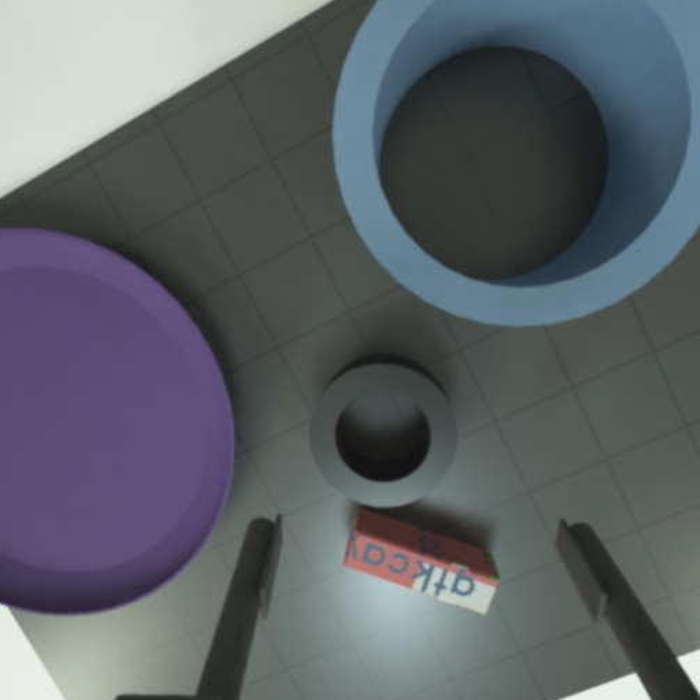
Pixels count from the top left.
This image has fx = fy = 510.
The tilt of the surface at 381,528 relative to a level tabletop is 90°.
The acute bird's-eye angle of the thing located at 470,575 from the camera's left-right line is 18°.
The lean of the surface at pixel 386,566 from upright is 90°.
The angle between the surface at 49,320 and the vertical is 90°.
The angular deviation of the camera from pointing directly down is 11°.
